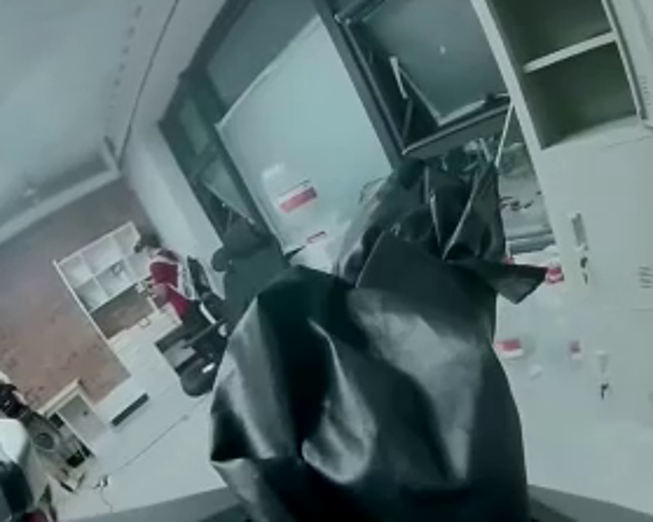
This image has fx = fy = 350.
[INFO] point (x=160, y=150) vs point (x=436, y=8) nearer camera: point (x=436, y=8)
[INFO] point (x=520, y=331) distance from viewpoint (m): 1.22
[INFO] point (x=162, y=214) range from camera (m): 4.29
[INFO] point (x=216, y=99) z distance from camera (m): 3.21
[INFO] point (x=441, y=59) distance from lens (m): 1.72
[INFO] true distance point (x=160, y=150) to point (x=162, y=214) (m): 0.75
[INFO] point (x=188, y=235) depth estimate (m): 4.03
